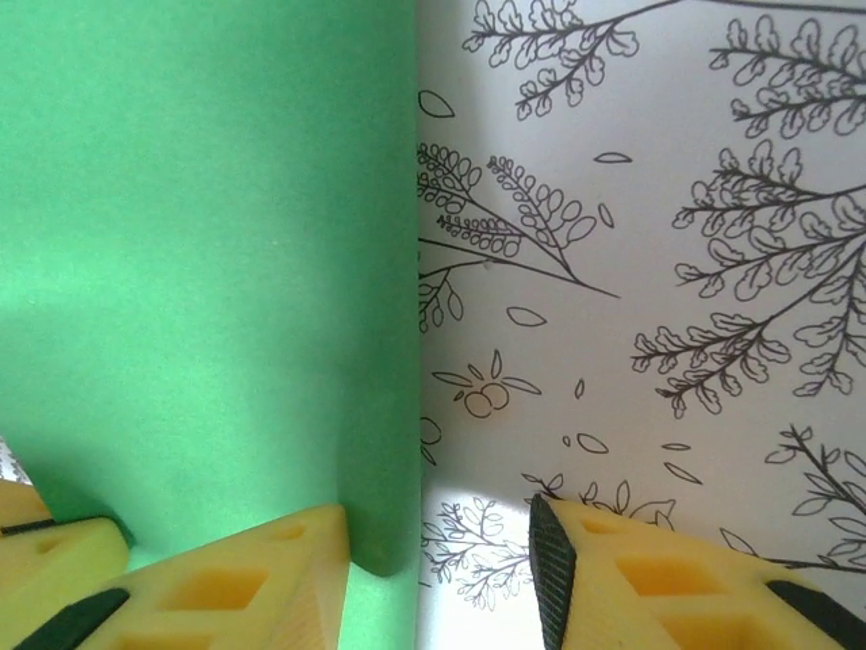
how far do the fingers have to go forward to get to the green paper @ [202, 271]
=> 1.8 cm
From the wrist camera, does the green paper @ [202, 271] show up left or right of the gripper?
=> Left
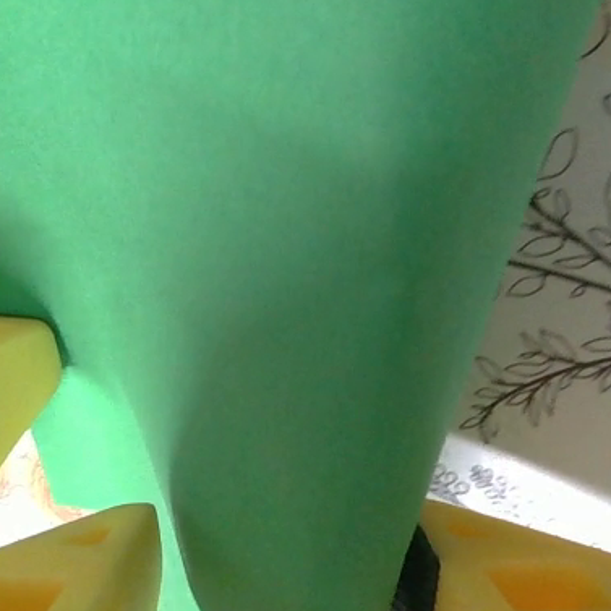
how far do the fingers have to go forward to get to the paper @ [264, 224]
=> 0.6 cm
